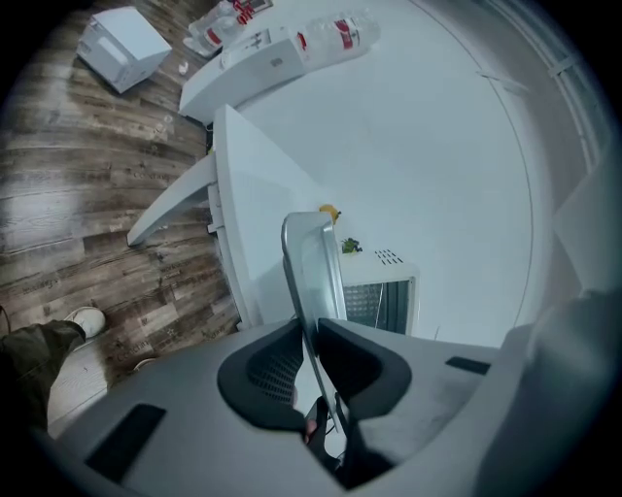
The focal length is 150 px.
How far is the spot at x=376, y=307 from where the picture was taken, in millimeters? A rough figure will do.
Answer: 570 millimeters
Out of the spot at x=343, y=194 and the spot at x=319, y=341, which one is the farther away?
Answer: the spot at x=343, y=194
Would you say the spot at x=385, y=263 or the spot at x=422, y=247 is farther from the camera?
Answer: the spot at x=422, y=247
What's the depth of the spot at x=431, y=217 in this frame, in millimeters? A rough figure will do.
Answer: 571 millimeters
